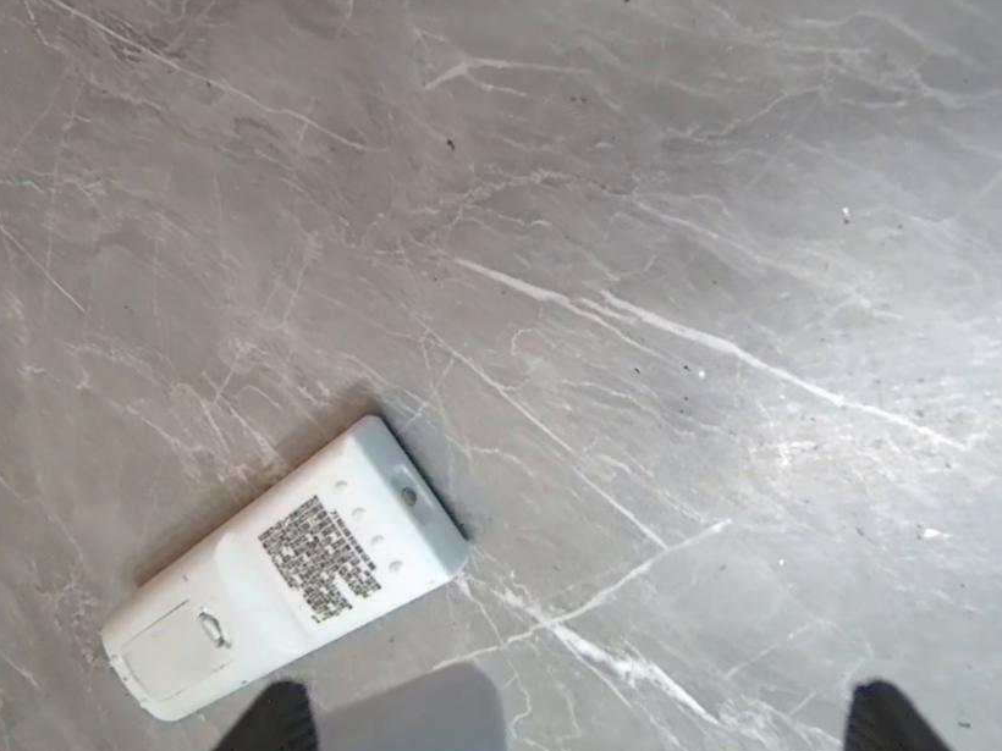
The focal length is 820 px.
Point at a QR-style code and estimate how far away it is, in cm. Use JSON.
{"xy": [315, 551], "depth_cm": 24.3}
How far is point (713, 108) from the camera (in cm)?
16.9
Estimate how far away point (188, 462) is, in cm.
29.1
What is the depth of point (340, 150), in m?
0.215
